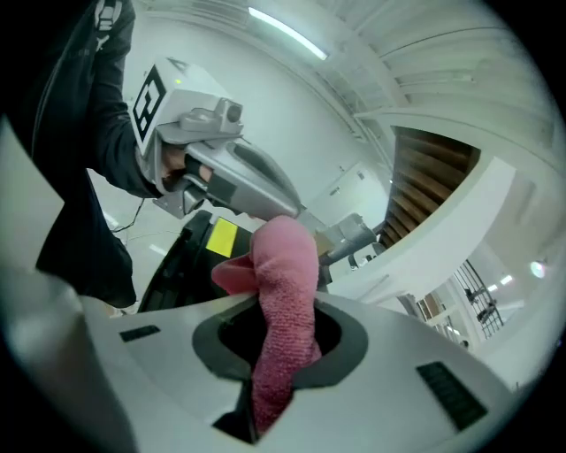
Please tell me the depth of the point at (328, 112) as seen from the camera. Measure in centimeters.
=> Close to 227.9cm.
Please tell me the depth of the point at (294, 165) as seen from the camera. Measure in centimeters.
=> Close to 304.8cm.
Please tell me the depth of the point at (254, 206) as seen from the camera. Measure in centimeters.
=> Close to 10.1cm.
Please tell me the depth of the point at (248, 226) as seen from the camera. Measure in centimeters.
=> Close to 231.9cm.
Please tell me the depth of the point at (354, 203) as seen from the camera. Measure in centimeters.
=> Close to 366.4cm.
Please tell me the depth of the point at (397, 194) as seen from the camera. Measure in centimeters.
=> Close to 194.5cm.
